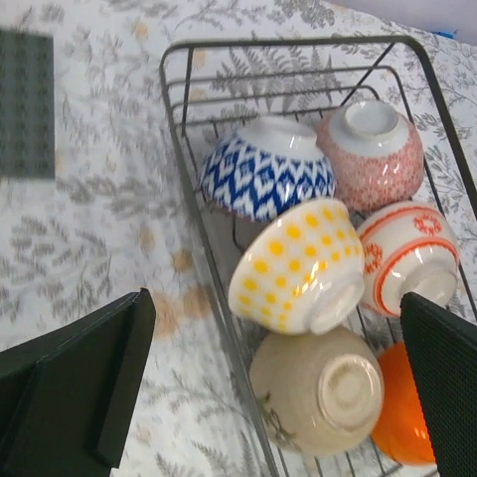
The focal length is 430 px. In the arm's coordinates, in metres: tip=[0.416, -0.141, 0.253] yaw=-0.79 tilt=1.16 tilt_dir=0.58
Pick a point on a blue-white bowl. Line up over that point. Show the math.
Blue-white bowl: pixel (267, 173)
Spot straight below the gripper: (160, 326)
Error right in the image ≈ 0.046 m
Error up in the image ≈ 0.101 m
Image right, in the arm's axes = (cos(yaw), sin(yaw)) = (cos(-0.79), sin(-0.79)) = (0.704, -0.710)
Image up, in the arm's axes = (-sin(yaw), cos(yaw)) = (0.710, 0.704)
Move = error right × image right + error up × image up = 0.046 × (0.704, -0.710) + 0.101 × (0.710, 0.704) = (0.104, 0.038) m
New position = tip + move = (0.416, -0.141) + (0.104, 0.038) = (0.520, -0.103) m
Distance to move = √(0.104² + 0.038²) = 0.111 m
Lined up already (within 0.02 m)? 0.111 ≥ 0.02, so no
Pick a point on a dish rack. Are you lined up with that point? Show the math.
Dish rack: pixel (294, 79)
Spot straight below the gripper: (160, 326)
Error right in the image ≈ 0.125 m
Error up in the image ≈ 0.271 m
Image right, in the arm's axes = (cos(yaw), sin(yaw)) = (cos(-0.79), sin(-0.79)) = (0.704, -0.710)
Image up, in the arm's axes = (-sin(yaw), cos(yaw)) = (0.710, 0.704)
Move = error right × image right + error up × image up = 0.125 × (0.704, -0.710) + 0.271 × (0.710, 0.704) = (0.280, 0.102) m
New position = tip + move = (0.416, -0.141) + (0.280, 0.102) = (0.696, -0.039) m
Distance to move = √(0.280² + 0.102²) = 0.298 m
Lined up (within 0.02 m)? 0.298 ≥ 0.02, so no
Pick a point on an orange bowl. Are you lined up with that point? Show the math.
Orange bowl: pixel (399, 432)
Spot straight below the gripper: (160, 326)
Error right in the image ≈ 0.203 m
Error up in the image ≈ -0.090 m
Image right, in the arm's axes = (cos(yaw), sin(yaw)) = (cos(-0.79), sin(-0.79)) = (0.704, -0.710)
Image up, in the arm's axes = (-sin(yaw), cos(yaw)) = (0.710, 0.704)
Move = error right × image right + error up × image up = 0.203 × (0.704, -0.710) + (-0.090) × (0.710, 0.704) = (0.079, -0.207) m
New position = tip + move = (0.416, -0.141) + (0.079, -0.207) = (0.495, -0.348) m
Distance to move = √(0.079² + (-0.207)²) = 0.222 m
Lined up (within 0.02 m)? 0.222 ≥ 0.02, so no
